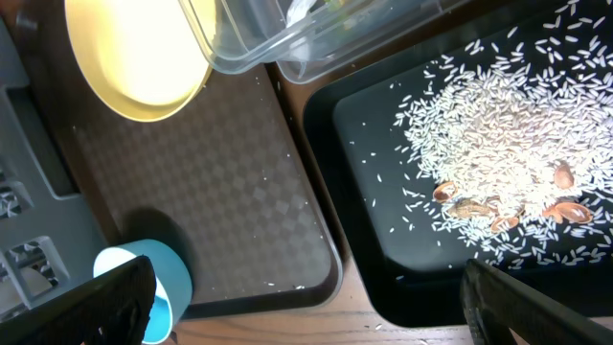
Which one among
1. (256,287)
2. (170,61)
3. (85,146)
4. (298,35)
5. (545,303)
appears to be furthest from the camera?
(85,146)

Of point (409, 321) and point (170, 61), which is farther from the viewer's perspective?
point (170, 61)

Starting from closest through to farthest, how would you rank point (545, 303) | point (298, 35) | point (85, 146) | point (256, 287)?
1. point (545, 303)
2. point (298, 35)
3. point (256, 287)
4. point (85, 146)

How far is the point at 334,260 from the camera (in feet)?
0.914

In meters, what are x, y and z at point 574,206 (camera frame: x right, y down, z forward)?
(0.174, 0.022, 0.198)

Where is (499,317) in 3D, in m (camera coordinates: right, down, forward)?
(0.050, 0.037, 0.078)

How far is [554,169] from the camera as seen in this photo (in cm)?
19.6

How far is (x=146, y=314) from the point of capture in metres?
0.092

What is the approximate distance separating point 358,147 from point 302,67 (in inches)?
3.01

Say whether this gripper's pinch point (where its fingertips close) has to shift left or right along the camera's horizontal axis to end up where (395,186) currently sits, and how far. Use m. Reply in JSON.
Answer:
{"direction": "right", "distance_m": 0.071}

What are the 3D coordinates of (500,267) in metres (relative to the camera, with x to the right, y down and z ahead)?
(0.146, 0.071, 0.228)

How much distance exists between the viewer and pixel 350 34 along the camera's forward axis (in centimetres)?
21.5

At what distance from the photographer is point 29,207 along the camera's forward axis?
1.173ft

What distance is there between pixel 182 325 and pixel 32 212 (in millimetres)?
222

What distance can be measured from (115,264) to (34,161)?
168 mm

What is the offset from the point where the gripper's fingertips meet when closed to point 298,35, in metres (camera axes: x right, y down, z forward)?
(-0.002, -0.098, 0.049)

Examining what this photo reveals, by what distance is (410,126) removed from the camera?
0.741 ft

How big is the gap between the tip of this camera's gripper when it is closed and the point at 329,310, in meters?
0.227

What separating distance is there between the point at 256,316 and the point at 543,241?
27.5 cm

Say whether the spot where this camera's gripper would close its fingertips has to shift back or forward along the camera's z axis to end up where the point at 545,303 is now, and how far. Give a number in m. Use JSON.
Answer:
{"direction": "back", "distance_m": 0.028}

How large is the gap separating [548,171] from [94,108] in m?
0.429

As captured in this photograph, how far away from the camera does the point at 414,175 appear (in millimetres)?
234

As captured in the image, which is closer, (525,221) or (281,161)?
(525,221)

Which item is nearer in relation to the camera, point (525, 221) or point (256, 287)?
point (525, 221)

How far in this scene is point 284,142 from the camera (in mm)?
268

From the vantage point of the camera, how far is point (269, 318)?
0.333 m

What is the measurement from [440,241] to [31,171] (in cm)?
45.3
